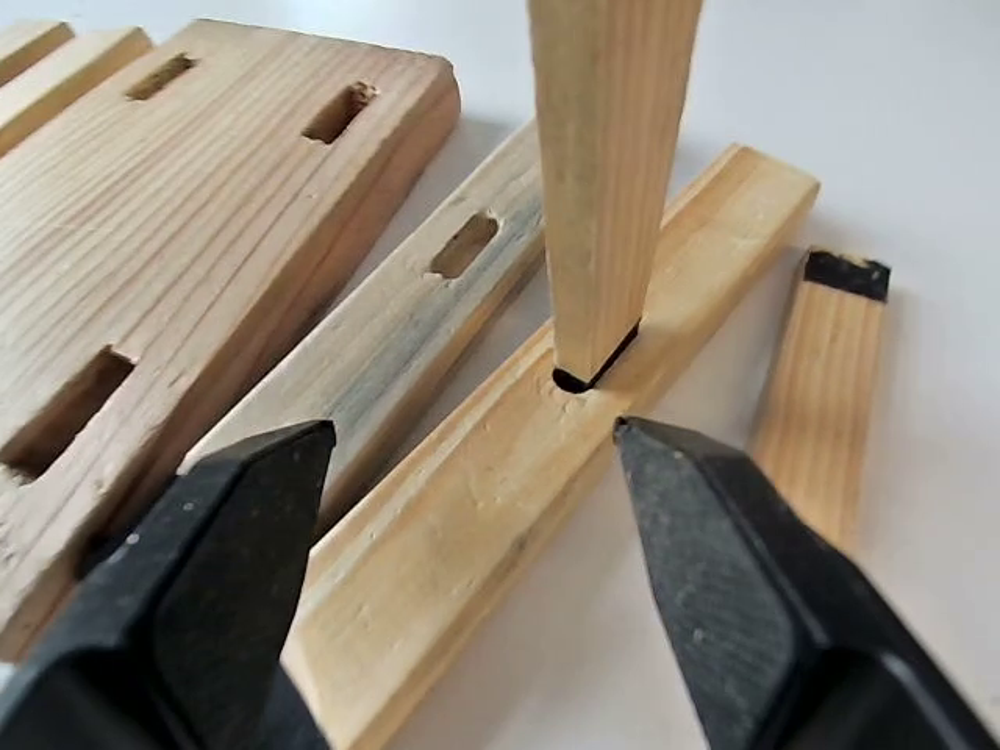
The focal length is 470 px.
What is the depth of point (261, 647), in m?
0.070
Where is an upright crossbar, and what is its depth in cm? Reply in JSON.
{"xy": [610, 171], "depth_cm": 7.4}
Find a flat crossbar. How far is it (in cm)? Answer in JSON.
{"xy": [821, 392], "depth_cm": 12.9}
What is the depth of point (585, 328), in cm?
10.6
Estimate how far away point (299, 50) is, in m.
0.196
